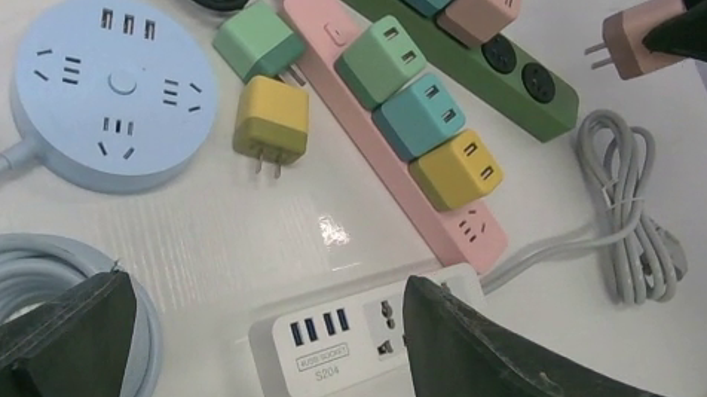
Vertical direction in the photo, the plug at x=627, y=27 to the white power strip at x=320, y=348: down.
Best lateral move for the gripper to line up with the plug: right.
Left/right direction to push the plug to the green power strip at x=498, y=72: left.
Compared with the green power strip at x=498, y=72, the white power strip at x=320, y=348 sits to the left in the photo.
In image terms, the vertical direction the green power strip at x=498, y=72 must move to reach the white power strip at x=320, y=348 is down.
